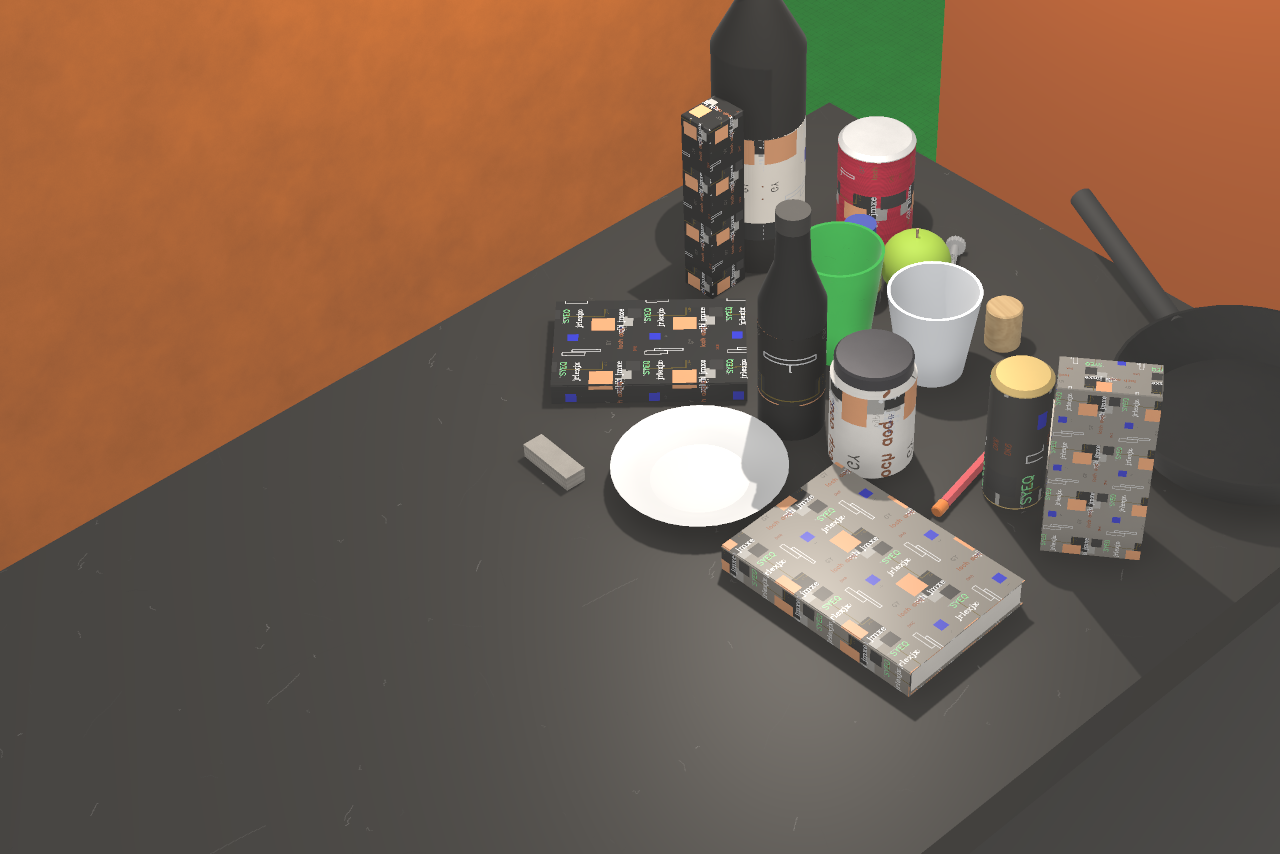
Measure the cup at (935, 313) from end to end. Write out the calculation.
True size: about 11.3 cm
Edges: (935, 261), (935, 386)
Apparent size = 386 - 261 = 125 px
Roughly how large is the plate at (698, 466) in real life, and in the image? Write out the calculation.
True size: about 15.4 cm
Edges: (610, 466), (788, 466)
Apparent size = 788 - 610 = 178 px
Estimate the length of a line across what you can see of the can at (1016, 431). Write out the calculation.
True size: about 5.3 cm
Edges: (986, 429), (1049, 435)
Apparent size = sqrt((1049 - 986)^2 + (435 - 429)^2) = 63 px
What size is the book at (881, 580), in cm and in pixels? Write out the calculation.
True size: about 20.9 cm
Edges: (774, 507), (973, 643)
Apparent size = sqrt((973 - 774)^2 + (643 - 507)^2) = 241 px
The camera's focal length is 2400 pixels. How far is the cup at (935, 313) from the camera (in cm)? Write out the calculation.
Distance from the camera = focal length * true size / apparent size = 2400 * 11.3 / 125 = 217.0 cm
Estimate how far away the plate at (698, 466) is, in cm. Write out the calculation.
Distance from the camera = focal length * true size / apparent size = 2400 * 15.4 / 178 = 207.6 cm
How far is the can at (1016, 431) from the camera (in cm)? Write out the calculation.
Distance from the camera = focal length * true size / apparent size = 2400 * 5.3 / 63 = 201.9 cm
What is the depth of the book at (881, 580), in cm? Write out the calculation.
Distance from the camera = focal length * true size / apparent size = 2400 * 20.9 / 241 = 208.1 cm
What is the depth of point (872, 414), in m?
2.026
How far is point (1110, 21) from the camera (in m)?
2.414
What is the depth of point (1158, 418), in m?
1.892
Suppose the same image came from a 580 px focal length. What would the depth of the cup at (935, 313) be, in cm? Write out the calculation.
Distance from the camera = focal length * true size / apparent size = 580 * 11.3 / 125 = 52.4 cm
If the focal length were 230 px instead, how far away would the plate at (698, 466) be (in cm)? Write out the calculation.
Distance from the camera = focal length * true size / apparent size = 230 * 15.4 / 178 = 19.9 cm
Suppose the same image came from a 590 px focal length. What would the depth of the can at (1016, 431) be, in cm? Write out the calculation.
Distance from the camera = focal length * true size / apparent size = 590 * 5.3 / 63 = 49.6 cm
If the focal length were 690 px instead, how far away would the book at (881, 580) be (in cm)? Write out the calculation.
Distance from the camera = focal length * true size / apparent size = 690 * 20.9 / 241 = 59.8 cm
